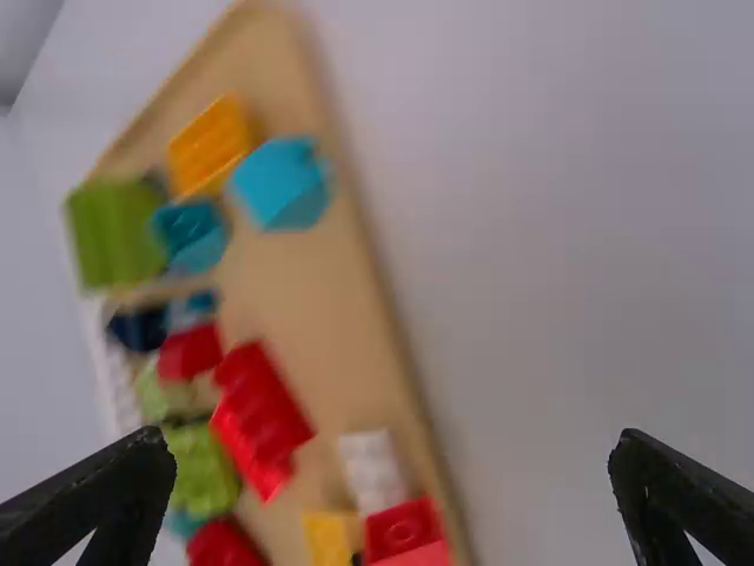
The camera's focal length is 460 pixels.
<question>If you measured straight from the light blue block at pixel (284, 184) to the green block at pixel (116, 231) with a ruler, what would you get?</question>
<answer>12.2 centimeters</answer>
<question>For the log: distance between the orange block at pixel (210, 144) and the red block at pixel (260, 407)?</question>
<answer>13.7 centimeters</answer>
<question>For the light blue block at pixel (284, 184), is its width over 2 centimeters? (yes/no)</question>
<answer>yes</answer>
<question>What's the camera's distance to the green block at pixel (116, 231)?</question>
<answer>25.4 centimeters</answer>
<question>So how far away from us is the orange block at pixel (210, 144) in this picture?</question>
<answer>22.5 centimeters</answer>
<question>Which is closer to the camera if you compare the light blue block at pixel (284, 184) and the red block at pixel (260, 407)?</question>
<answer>the light blue block</answer>
